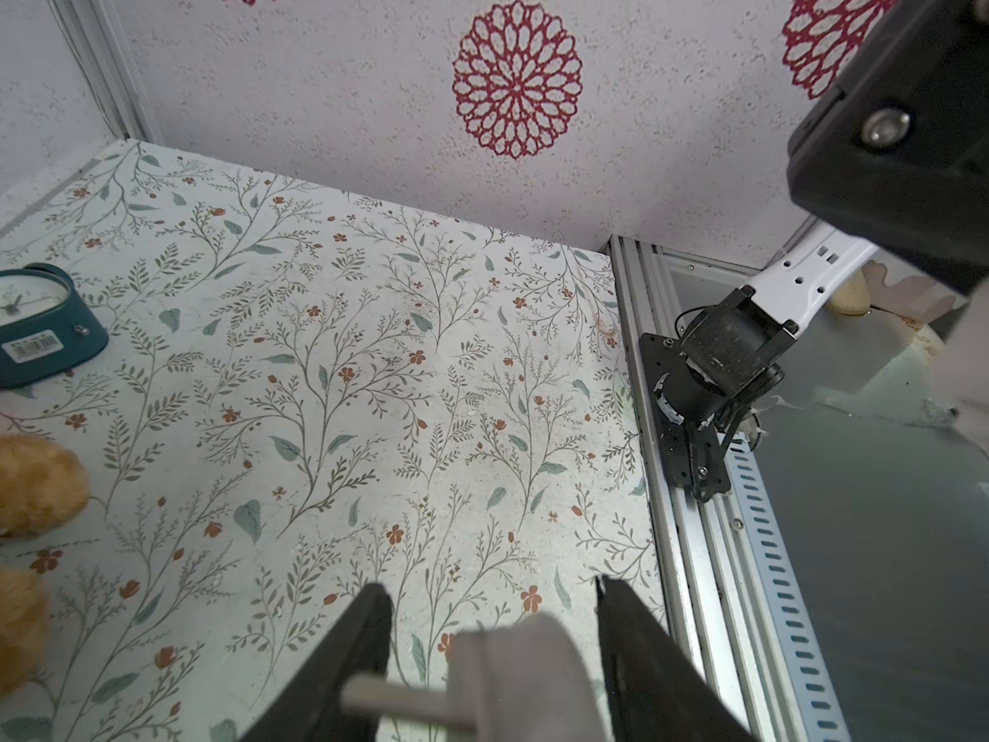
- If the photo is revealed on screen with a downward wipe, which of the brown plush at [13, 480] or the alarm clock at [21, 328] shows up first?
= the alarm clock
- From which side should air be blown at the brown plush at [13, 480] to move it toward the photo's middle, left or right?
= left
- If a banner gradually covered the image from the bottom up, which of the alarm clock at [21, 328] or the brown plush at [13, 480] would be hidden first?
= the brown plush
